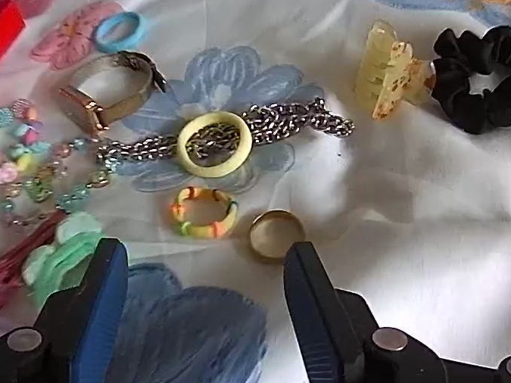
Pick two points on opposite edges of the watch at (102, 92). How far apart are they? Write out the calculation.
Real size ≈ 6.2 cm
Endpoints: (69, 117), (150, 59)
Size in pixels = √((150 - 69)² + (117 - 59)²) = 100 px
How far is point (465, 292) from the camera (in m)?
0.127
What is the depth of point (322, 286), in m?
0.094
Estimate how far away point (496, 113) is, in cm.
18.4
